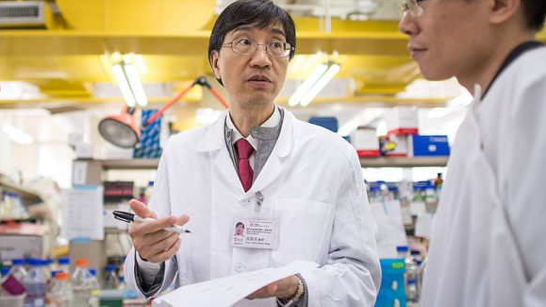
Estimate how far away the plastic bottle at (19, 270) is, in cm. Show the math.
Edge pixels: (21, 258), (21, 281)
Physical span ≈ 15.1 cm
Apparent span = 281 - 258 = 23 px
Focal length ≈ 550 px
Distance = focal length × physical span / apparent span = 550 × 15.1 / 23 = 361.1 cm
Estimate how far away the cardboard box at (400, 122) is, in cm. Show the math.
Edge pixels: (385, 120), (418, 120)
Physical span ≈ 25.6 cm
Apparent span = 418 - 385 = 33 px
Distance = focal length × physical span / apparent span = 550 × 25.6 / 33 = 426.7 cm
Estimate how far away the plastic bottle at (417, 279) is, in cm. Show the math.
Edge pixels: (417, 250), (418, 301)
Physical span ≈ 36.1 cm
Apparent span = √((418 - 417)² + (301 - 250)²) = 51 px
Distance = focal length × physical span / apparent span = 550 × 36.1 / 51 = 389.3 cm
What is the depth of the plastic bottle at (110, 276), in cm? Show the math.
Edge pixels: (110, 264), (110, 288)
Physical span ≈ 18.9 cm
Apparent span = 288 - 264 = 24 px
Distance = focal length × physical span / apparent span = 550 × 18.9 / 24 = 433.1 cm
